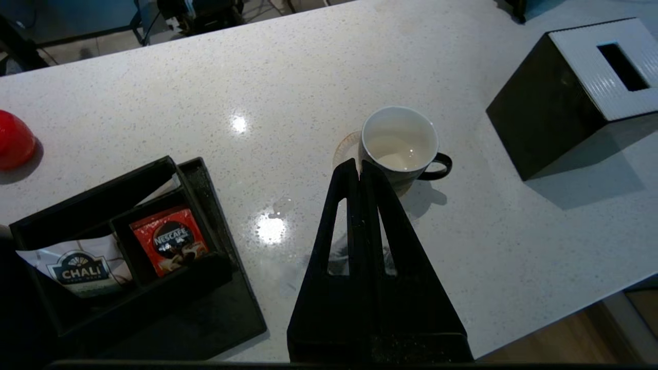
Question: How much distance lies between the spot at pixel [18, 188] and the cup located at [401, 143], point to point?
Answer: 51.0 cm

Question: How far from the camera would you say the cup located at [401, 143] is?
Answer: 42.4 cm

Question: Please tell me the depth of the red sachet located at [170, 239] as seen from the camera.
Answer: 37.4 cm

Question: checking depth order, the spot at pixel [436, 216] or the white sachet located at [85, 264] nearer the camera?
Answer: The white sachet located at [85, 264]

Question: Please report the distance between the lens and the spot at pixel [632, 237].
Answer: 46.2 cm

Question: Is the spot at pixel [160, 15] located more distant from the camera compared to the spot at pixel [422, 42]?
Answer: Yep

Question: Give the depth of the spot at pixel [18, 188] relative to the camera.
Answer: 44.4 cm

